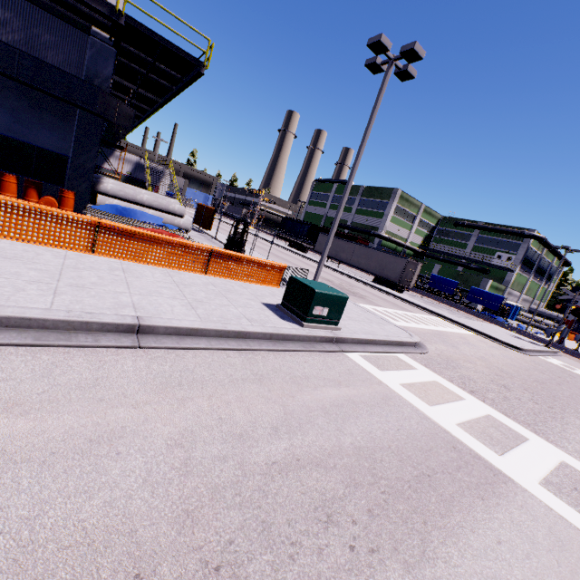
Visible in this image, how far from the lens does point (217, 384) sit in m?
4.60

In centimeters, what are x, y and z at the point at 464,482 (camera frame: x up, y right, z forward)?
(-281, 255, 424)

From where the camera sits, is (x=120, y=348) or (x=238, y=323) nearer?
(x=120, y=348)

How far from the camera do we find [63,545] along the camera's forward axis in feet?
6.89

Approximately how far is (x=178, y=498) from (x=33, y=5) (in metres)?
17.9

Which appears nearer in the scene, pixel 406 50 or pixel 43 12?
pixel 406 50

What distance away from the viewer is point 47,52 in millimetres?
11875

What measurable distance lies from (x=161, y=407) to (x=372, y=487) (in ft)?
9.30

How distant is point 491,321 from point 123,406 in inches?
1424

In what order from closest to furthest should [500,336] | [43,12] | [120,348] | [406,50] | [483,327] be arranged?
[120,348] < [406,50] < [43,12] < [500,336] < [483,327]

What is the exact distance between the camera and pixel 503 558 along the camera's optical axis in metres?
3.20

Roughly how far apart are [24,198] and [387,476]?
16.5m

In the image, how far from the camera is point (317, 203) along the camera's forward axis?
6675cm

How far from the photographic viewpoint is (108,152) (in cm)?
3291

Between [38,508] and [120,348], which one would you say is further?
[120,348]

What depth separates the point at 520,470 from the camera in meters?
5.04

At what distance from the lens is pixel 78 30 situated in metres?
12.1

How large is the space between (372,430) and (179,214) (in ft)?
63.7

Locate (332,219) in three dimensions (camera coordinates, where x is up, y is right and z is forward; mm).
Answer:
(15053, 9032, 62156)

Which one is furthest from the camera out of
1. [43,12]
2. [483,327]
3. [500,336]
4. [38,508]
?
[483,327]

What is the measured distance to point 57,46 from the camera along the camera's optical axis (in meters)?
12.0

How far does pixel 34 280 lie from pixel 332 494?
621cm

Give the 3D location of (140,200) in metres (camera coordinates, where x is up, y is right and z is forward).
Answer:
(5.75, -9.60, 18.67)
